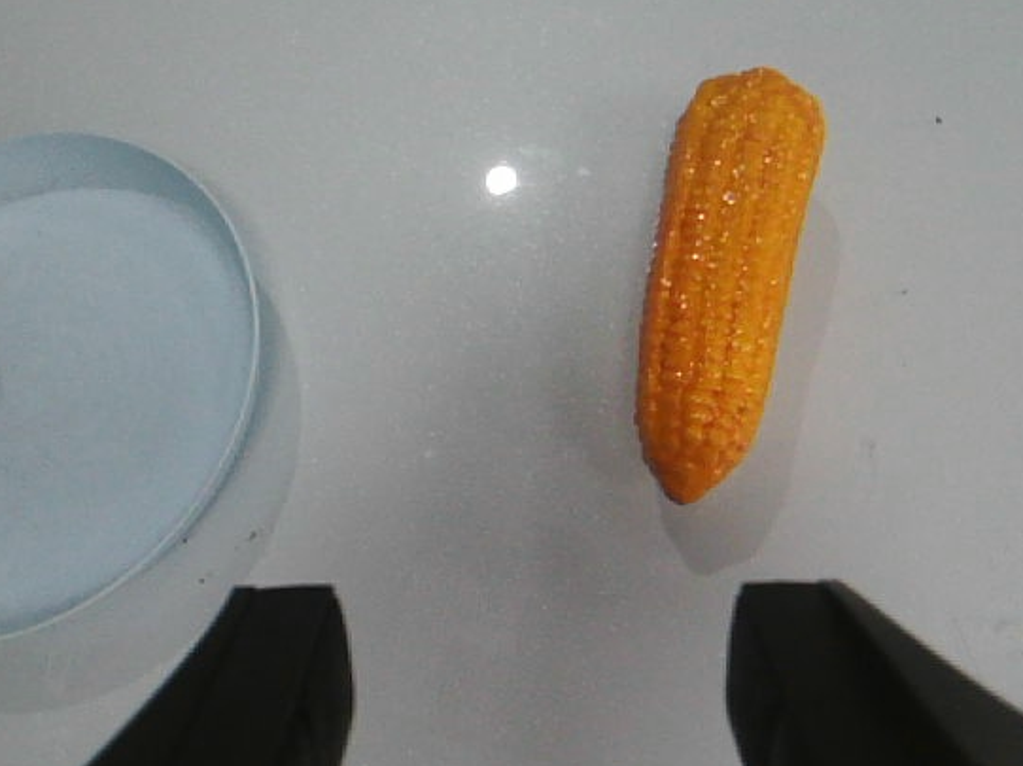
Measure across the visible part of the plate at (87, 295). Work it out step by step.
Real span ≈ 17.5 cm
Opposite edges: (87, 135), (87, 602)
Span in the image = 602 - 135 = 467 px
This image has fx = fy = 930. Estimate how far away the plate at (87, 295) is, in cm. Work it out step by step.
Depth = focal length × real span / span in the image = 930 × 17.5 / 467 = 34.9 cm
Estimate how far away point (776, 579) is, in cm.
28.3
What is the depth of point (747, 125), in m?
0.283
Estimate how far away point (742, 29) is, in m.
0.344
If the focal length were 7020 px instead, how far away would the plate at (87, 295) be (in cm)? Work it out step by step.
Depth = focal length × real span / span in the image = 7020 × 17.5 / 467 = 263.1 cm
